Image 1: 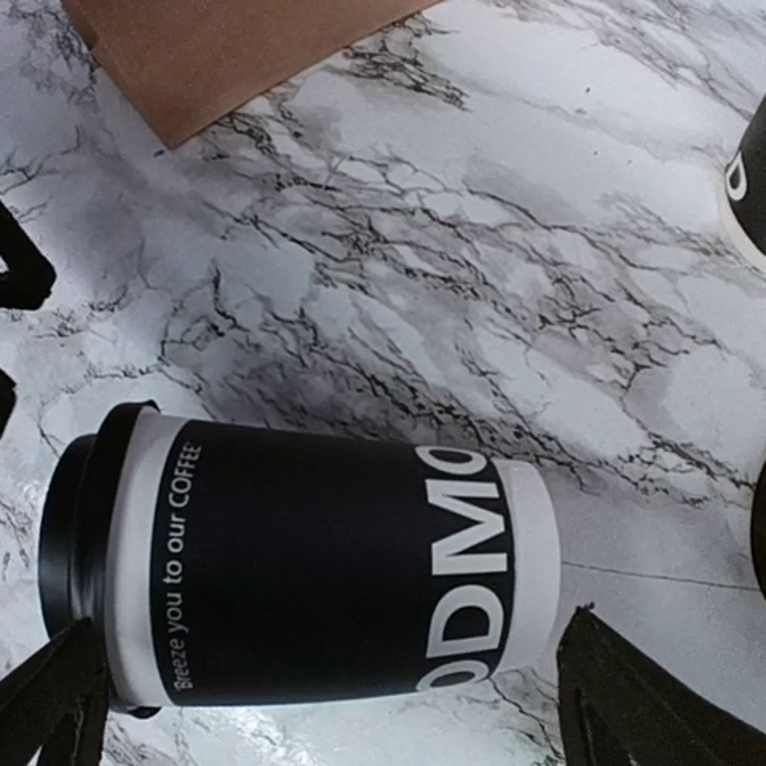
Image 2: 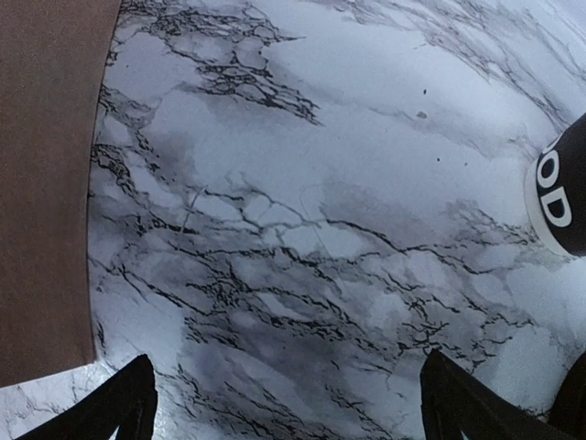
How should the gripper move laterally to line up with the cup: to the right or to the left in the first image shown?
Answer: left
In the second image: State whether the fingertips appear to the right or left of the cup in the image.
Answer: left
